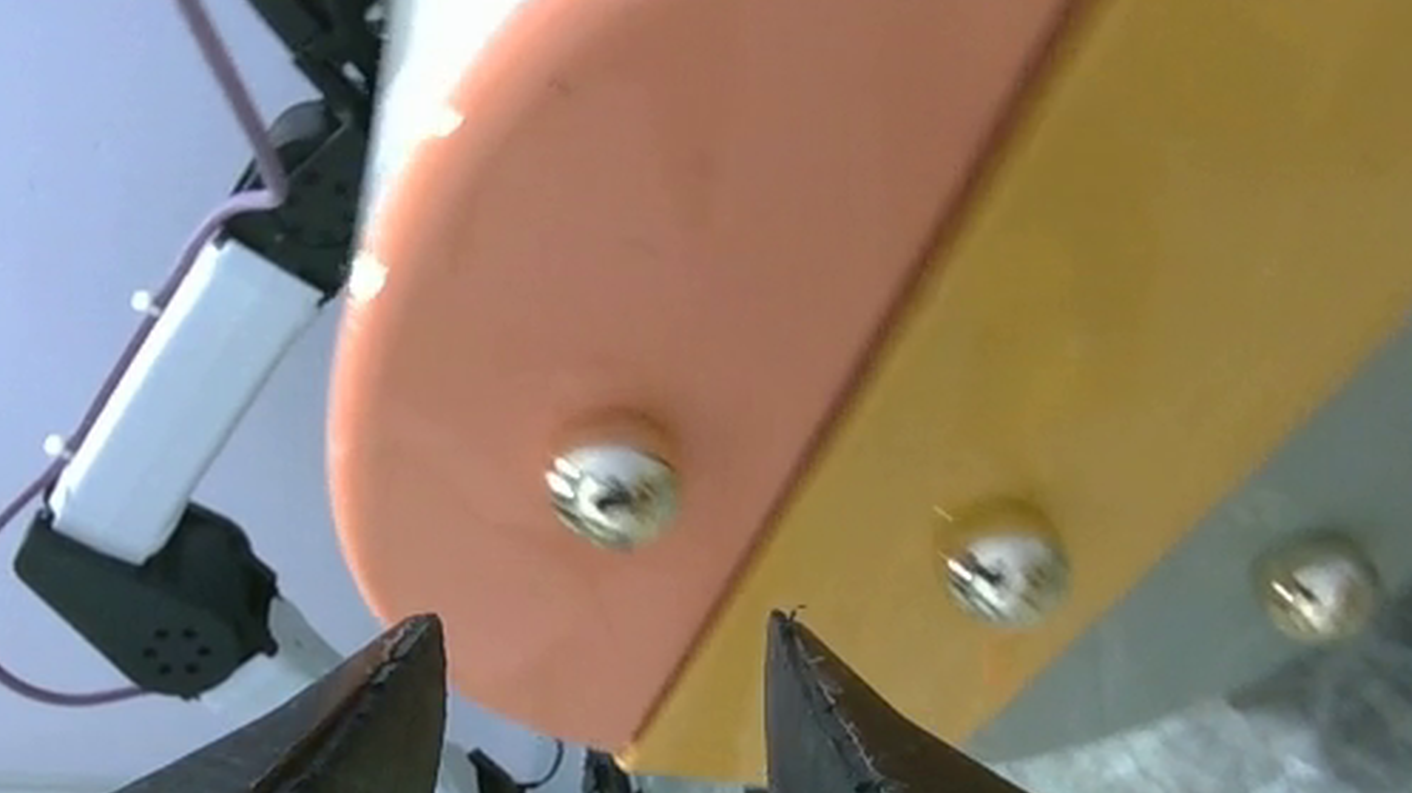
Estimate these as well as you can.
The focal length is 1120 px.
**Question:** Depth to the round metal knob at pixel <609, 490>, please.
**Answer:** The camera is 18.3 centimeters from the round metal knob at pixel <609, 490>.

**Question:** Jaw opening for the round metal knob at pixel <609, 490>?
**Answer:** Approximately 2.1 centimeters.

